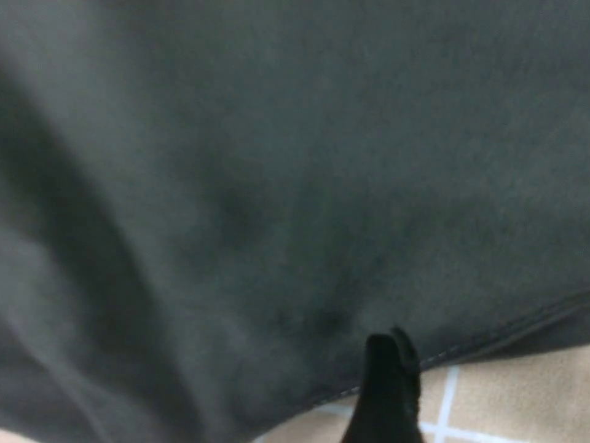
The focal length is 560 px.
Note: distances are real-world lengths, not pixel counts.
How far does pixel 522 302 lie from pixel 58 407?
0.134 meters

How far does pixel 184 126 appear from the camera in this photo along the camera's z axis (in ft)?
0.479

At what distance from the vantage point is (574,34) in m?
0.124

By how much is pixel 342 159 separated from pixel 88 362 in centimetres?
9.0

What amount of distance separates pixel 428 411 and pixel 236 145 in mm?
87

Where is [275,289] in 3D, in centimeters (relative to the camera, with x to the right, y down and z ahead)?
(-0.5, 1.9, 15.2)

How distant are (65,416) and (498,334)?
0.125m

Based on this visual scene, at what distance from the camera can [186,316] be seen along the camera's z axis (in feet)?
0.515

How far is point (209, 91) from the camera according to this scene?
0.467ft

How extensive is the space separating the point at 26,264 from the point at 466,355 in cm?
11.9

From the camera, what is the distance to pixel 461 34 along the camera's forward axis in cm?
12.9

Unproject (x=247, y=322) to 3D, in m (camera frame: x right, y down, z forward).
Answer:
(-0.013, 0.028, 0.154)

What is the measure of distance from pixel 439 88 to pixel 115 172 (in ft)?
0.286

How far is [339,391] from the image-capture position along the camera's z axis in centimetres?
15.0

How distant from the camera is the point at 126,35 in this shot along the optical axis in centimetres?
13.8

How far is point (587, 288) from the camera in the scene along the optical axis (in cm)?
13.2

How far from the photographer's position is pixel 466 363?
0.143 m

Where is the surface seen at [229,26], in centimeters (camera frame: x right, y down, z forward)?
(-1.6, -4.7, 13.5)
